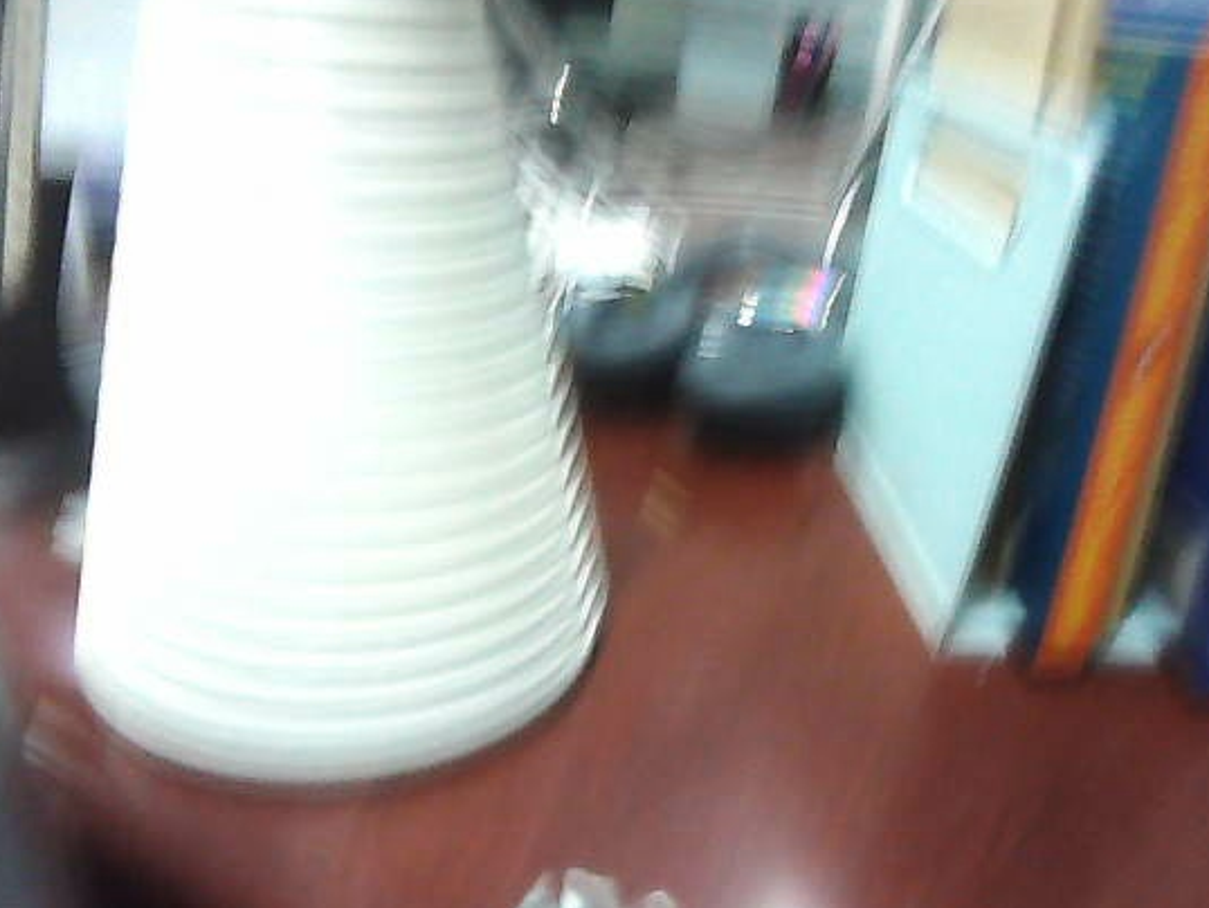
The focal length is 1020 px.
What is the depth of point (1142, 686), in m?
0.389
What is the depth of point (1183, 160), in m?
0.308
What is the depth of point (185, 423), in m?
0.284
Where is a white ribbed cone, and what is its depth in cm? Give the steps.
Location: (344, 576)
Endpoints: (104, 383), (565, 383)
Size in pixels = 565 - 104 = 461 px
Physical size ≈ 13.7 cm
Depth = focal length · physical size / size in pixels = 1020 · 13.7 / 461 = 30.3 cm
